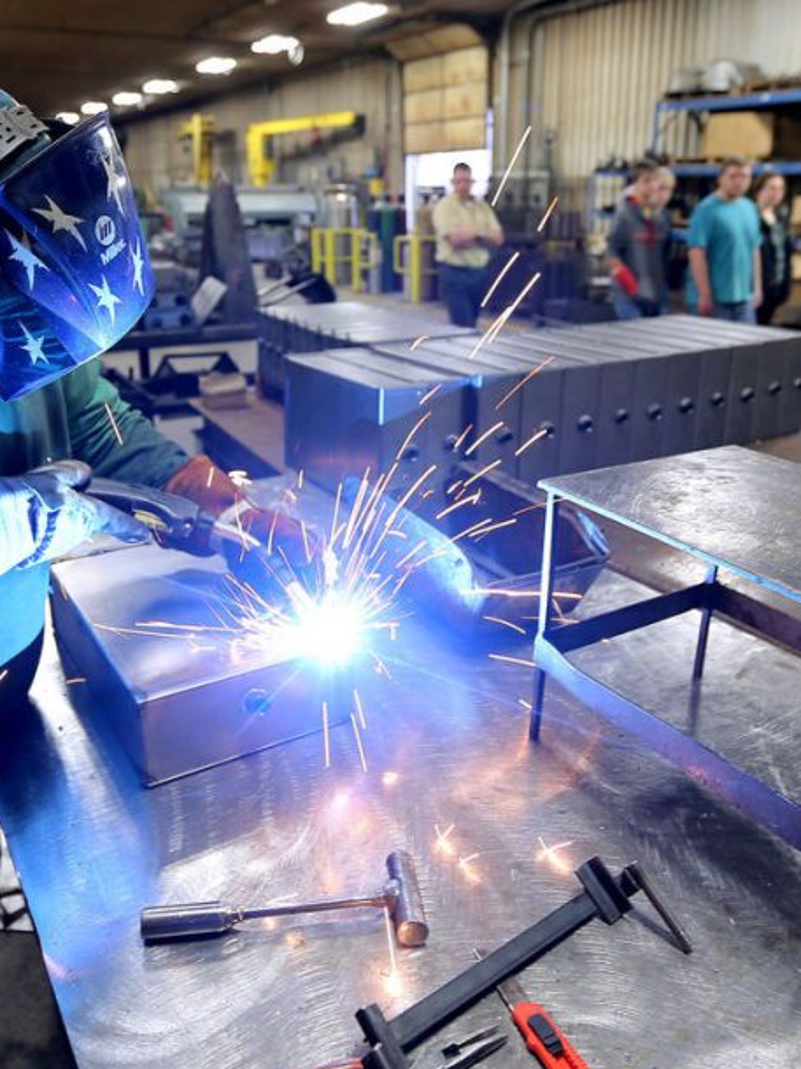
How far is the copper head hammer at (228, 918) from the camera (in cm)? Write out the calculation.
Opposite edges: (141, 911), (425, 911)
Actual size across the line of sight: about 32.1 cm
Apparent size = 425 - 141 = 284 px
Focal length: about 950 px
Depth = focal length * actual size / apparent size = 950 * 32.1 / 284 = 107.4 cm
